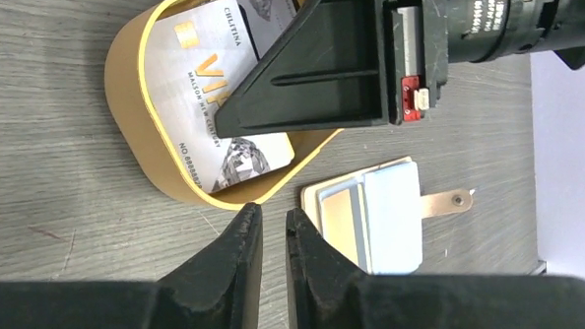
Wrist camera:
Q: Before grasping the oval tray @ (124, 70), should you move the gripper right? (Y/N)
A: N
Q: What forward distance along the gripper's axis separates the fingertips from the oval tray @ (124, 70), in inches? Roughly is fine.
A: 2 inches
Q: how far from the grey-white card @ (192, 70) are the gripper tips right now
Measure in inches. Roughly is fine.
A: 4 inches
